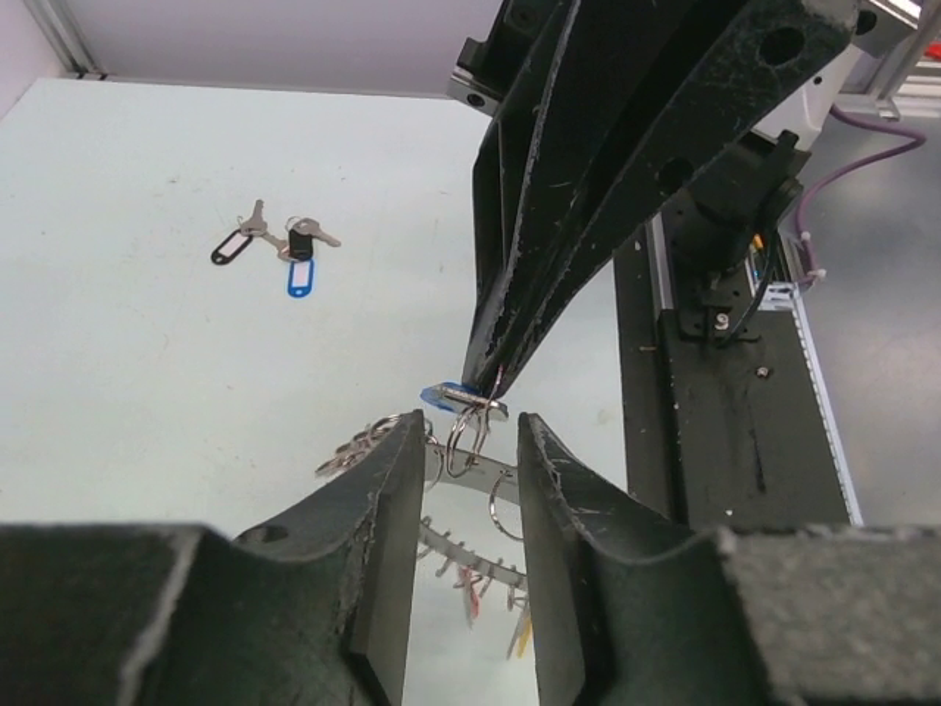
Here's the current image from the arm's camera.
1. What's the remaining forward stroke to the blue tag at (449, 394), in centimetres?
2.3
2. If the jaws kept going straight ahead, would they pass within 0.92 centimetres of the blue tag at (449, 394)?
nope
